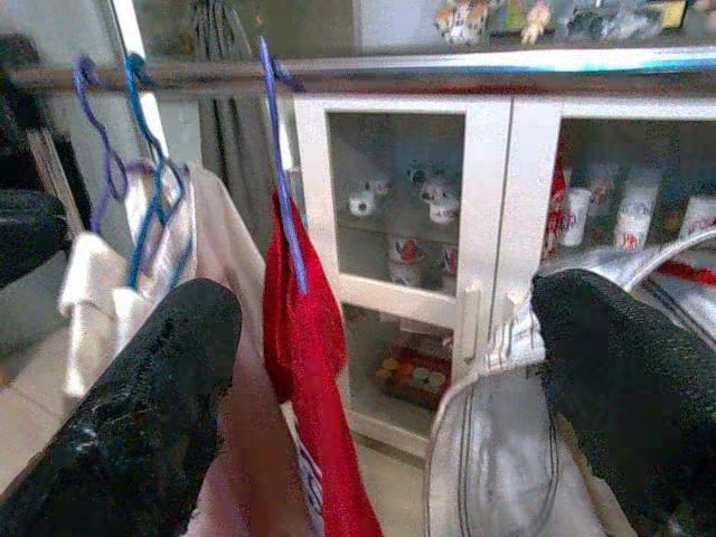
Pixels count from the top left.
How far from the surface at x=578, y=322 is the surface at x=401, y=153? The surface at x=578, y=322 lies at a distance from the surface at x=401, y=153 of about 87.5 cm.
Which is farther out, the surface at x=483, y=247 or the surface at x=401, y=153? Of the pair the surface at x=483, y=247 and the surface at x=401, y=153, the one farther out is the surface at x=401, y=153.
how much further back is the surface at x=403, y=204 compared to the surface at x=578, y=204 Compared with the surface at x=578, y=204, the surface at x=403, y=204 is farther from the lens by 23.1 cm.
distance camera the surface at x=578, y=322 The surface at x=578, y=322 appears at a camera distance of 8.8 cm.
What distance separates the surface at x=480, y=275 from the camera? The surface at x=480, y=275 lies at roughly 73.2 cm from the camera.
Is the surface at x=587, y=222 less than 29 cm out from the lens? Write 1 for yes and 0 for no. 0
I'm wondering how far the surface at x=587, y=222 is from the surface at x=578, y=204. Taking depth into account, the surface at x=578, y=204 and the surface at x=587, y=222 are 4.8 cm apart.
